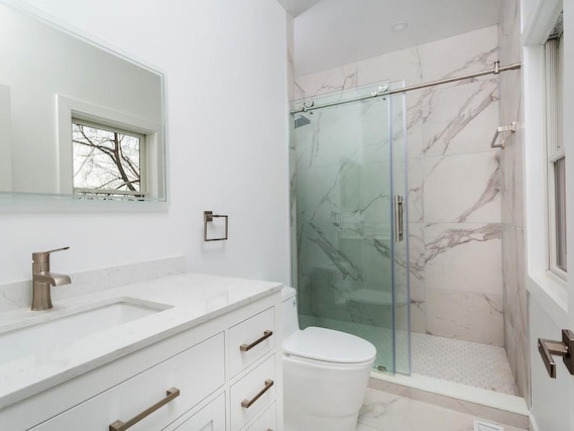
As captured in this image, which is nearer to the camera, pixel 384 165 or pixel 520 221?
pixel 520 221

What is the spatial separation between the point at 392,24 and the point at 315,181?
1.43 metres

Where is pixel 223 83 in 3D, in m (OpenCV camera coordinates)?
(-0.35, -0.72, 1.66)

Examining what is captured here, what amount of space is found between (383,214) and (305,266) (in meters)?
0.76

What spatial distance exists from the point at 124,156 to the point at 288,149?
4.25 feet

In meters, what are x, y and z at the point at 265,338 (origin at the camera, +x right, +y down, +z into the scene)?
(-0.07, 0.41, 1.02)

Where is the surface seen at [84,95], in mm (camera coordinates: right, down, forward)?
(-701, -415, 1056)

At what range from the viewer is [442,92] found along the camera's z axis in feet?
8.61

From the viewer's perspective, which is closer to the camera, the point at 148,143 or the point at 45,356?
the point at 45,356

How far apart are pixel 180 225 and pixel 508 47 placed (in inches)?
90.5

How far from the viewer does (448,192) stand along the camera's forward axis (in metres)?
2.62

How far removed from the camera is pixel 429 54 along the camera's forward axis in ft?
8.77

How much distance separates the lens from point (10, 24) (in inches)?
35.2

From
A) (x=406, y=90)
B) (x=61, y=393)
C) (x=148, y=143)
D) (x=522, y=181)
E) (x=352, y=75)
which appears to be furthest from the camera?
(x=352, y=75)

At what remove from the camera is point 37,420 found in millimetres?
486

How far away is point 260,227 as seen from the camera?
6.47 ft

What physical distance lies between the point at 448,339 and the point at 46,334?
2855mm

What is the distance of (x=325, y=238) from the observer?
7.60ft

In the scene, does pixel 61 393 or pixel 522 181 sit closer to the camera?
pixel 61 393

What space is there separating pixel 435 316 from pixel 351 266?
1.13 metres

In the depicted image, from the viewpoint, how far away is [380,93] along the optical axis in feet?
6.51

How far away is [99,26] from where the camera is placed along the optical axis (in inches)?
43.7

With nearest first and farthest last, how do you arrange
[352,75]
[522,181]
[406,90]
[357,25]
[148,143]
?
[148,143]
[522,181]
[406,90]
[357,25]
[352,75]
